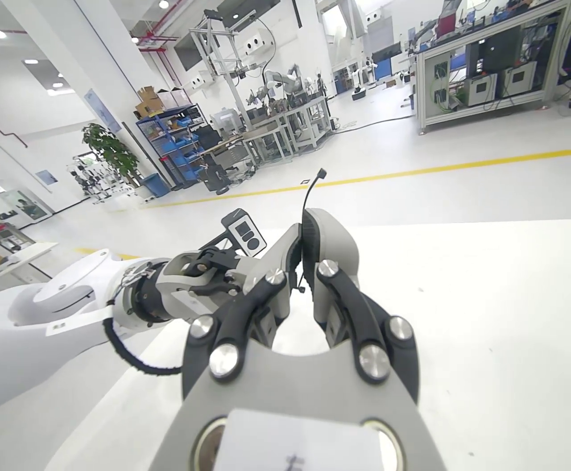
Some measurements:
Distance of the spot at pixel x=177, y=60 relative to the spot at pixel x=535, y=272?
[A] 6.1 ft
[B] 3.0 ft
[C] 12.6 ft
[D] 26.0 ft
[D]
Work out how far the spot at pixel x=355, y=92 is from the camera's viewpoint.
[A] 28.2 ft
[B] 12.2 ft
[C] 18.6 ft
[C]
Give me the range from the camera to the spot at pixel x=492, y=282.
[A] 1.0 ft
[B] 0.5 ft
[A]
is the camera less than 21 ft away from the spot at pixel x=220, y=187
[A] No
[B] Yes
[B]
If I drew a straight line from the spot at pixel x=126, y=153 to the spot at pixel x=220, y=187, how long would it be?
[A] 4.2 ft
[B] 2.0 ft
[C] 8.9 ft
[C]
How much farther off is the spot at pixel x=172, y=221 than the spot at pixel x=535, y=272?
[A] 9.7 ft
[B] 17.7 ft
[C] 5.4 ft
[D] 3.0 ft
[A]
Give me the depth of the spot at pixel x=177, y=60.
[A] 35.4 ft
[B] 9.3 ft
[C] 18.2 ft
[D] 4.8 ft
[C]
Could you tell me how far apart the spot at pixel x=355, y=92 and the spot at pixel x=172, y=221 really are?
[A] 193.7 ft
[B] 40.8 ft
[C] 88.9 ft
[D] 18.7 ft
[D]
